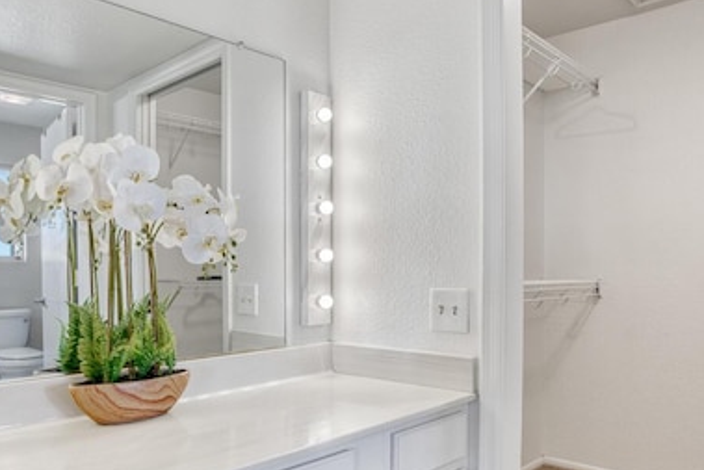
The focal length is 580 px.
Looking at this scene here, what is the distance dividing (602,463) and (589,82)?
6.51ft

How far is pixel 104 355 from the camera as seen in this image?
129cm

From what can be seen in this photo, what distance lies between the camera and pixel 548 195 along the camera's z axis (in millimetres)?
3377

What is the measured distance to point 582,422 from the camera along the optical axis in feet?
10.5

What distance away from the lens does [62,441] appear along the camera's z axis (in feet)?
3.78

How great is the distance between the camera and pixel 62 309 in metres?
1.36

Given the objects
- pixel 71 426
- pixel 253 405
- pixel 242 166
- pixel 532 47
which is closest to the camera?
pixel 71 426

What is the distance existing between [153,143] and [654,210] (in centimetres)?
248

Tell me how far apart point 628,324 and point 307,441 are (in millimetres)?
2395

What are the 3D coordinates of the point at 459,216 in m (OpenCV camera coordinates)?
(0.31, -0.05, 1.76)

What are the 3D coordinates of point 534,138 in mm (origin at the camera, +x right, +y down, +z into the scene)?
(984, -516, 3342)

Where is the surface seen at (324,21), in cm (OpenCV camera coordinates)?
(-10, -74, 210)

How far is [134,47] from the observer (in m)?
1.57

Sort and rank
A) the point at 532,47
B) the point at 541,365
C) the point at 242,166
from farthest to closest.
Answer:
the point at 541,365, the point at 532,47, the point at 242,166

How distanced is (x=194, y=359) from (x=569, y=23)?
2620 millimetres

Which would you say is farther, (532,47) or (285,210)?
(532,47)

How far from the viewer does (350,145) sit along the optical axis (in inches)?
80.0

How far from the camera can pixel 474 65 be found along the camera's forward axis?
5.74 ft

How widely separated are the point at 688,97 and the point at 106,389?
9.51ft

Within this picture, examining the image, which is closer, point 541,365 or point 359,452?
point 359,452

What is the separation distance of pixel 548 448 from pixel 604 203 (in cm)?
138

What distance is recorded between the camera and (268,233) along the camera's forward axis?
1.87 metres

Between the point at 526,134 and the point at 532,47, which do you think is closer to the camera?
the point at 532,47
